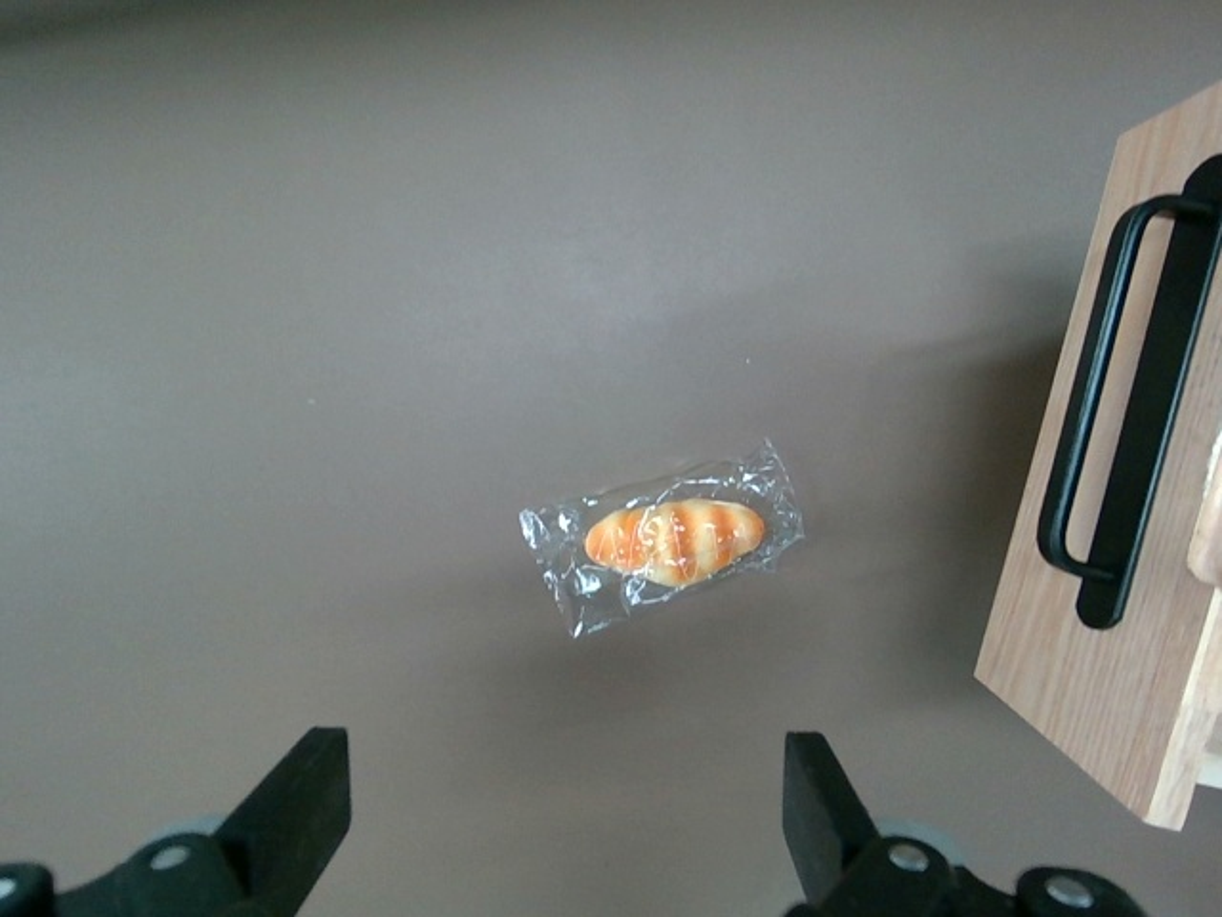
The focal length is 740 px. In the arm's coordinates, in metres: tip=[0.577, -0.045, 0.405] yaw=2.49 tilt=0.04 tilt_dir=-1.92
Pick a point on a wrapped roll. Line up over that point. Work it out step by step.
Wrapped roll: pixel (667, 541)
Going straight down, the gripper lands at: (604, 473)
Gap right in the image ≈ 0.045 m
Gap up in the image ≈ -0.044 m
Image right, in the arm's axes = (cos(yaw), sin(yaw)) = (cos(2.49), sin(2.49)) = (-0.795, 0.606)
Image up, in the arm's axes = (-sin(yaw), cos(yaw)) = (-0.606, -0.795)
Move = gap right × image right + gap up × image up = 0.045 × (-0.795, 0.606) + (-0.044) × (-0.606, -0.795) = (-0.009, 0.062) m
New position = tip + move = (0.577, -0.045) + (-0.009, 0.062) = (0.568, 0.017) m
Length of the move = √((-0.009)² + 0.062²) = 0.063 m
Lined up before the move (within 0.02 m)? 0.063 ≥ 0.02, so no
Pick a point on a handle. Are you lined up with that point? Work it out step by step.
Handle: pixel (1127, 409)
Going straight down, the gripper lands at: (604, 473)
Gap right in the image ≈ 0.241 m
Gap up in the image ≈ 0.055 m
Image right, in the arm's axes = (cos(yaw), sin(yaw)) = (cos(2.49), sin(2.49)) = (-0.795, 0.606)
Image up, in the arm's axes = (-sin(yaw), cos(yaw)) = (-0.606, -0.795)
Move = gap right × image right + gap up × image up = 0.241 × (-0.795, 0.606) + 0.055 × (-0.606, -0.795) = (-0.225, 0.102) m
New position = tip + move = (0.577, -0.045) + (-0.225, 0.102) = (0.352, 0.057) m
Length of the move = √((-0.225)² + 0.102²) = 0.247 m
Lined up (within 0.02 m)? 0.247 ≥ 0.02, so no
